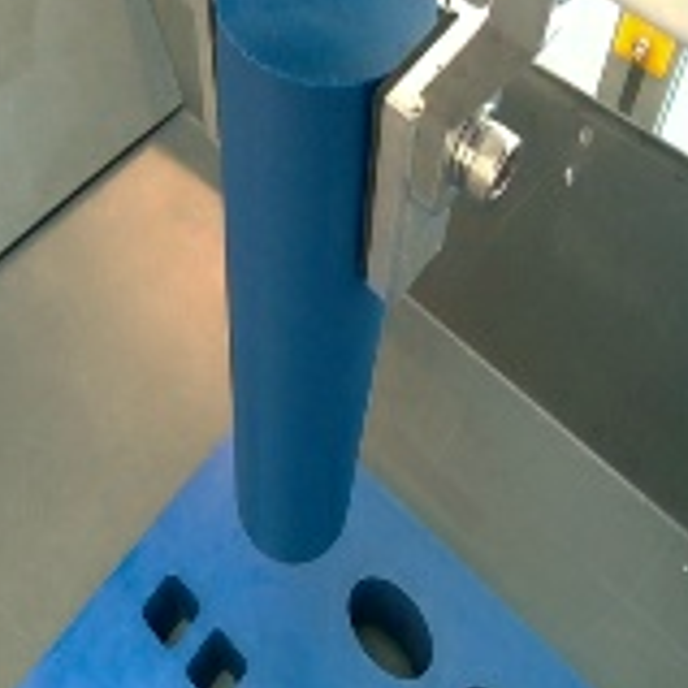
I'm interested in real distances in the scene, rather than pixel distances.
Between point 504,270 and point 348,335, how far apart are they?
0.947 ft

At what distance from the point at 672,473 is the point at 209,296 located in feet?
1.021

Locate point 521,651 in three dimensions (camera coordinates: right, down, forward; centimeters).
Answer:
(8.4, 11.0, 33.5)

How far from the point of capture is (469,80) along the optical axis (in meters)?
0.110

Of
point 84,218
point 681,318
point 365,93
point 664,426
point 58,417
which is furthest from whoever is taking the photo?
point 84,218

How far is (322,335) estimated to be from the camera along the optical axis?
0.156 metres

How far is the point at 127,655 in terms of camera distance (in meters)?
0.318

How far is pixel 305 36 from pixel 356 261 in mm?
40

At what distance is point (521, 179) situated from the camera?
39.0 cm

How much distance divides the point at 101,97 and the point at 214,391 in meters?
0.230

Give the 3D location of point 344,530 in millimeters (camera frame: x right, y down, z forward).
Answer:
(-1, 73, 357)

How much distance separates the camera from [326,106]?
0.364ft

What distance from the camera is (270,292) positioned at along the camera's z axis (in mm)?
145

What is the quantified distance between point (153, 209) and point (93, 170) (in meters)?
0.061

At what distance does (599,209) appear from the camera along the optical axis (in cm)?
36.9

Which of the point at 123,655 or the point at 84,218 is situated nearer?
the point at 123,655

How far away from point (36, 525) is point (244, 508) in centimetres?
15.6

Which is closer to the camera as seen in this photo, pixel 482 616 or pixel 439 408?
pixel 482 616

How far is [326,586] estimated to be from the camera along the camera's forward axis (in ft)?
1.125

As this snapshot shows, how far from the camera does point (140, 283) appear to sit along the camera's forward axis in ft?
1.606

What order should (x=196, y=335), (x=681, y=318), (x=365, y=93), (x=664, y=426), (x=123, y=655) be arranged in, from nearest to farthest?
(x=365, y=93) → (x=123, y=655) → (x=681, y=318) → (x=664, y=426) → (x=196, y=335)

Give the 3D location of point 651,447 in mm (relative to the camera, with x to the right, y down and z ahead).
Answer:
(181, 46, 418)

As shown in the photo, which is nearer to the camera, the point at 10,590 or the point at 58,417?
the point at 10,590
